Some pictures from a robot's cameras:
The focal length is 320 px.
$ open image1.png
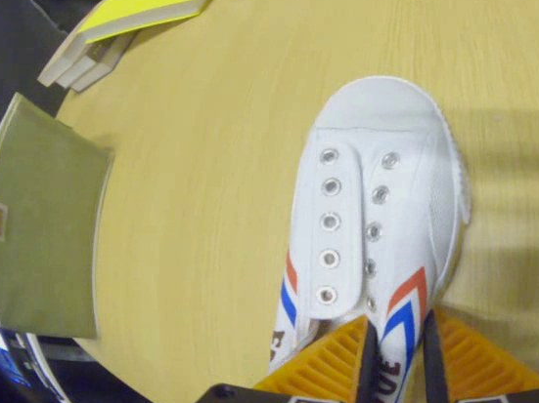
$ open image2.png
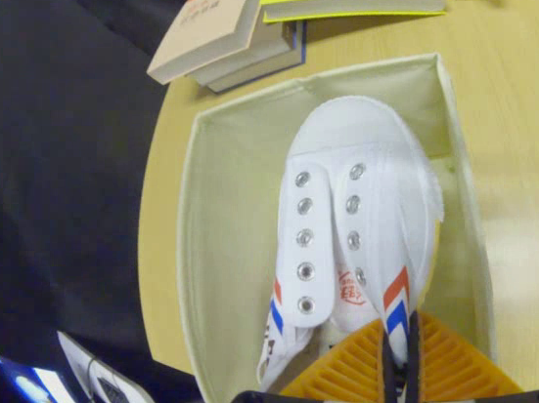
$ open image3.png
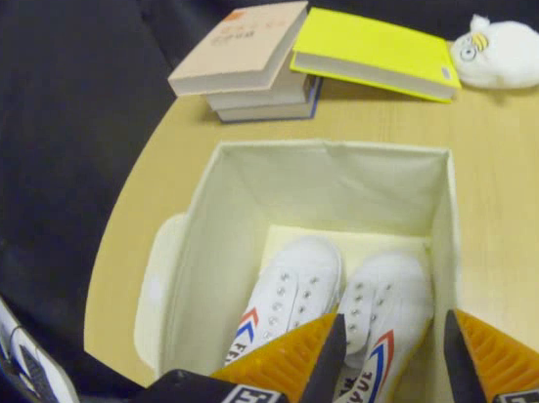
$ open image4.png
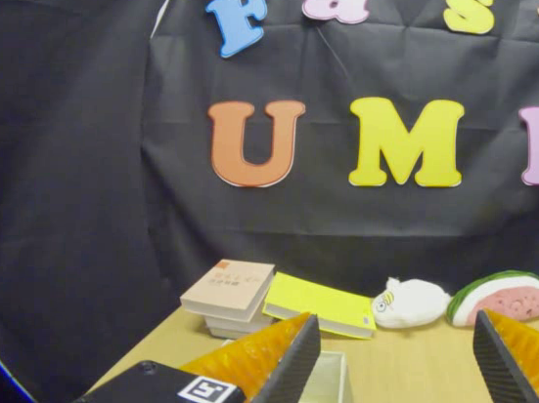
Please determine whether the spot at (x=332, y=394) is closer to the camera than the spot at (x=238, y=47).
Yes
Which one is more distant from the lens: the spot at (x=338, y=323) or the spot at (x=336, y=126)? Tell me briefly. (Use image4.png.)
The spot at (x=336, y=126).
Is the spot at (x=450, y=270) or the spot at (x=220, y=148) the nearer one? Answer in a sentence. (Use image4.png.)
That's the spot at (x=450, y=270).
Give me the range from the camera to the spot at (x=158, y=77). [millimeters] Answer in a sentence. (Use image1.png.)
I'd estimate 398 mm.
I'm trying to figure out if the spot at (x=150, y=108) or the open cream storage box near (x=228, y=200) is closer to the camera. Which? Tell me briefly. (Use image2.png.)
The open cream storage box near (x=228, y=200), it seems.
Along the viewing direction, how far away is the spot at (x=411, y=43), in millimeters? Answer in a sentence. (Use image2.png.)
That's 351 mm.
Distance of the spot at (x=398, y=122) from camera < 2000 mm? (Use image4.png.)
Yes
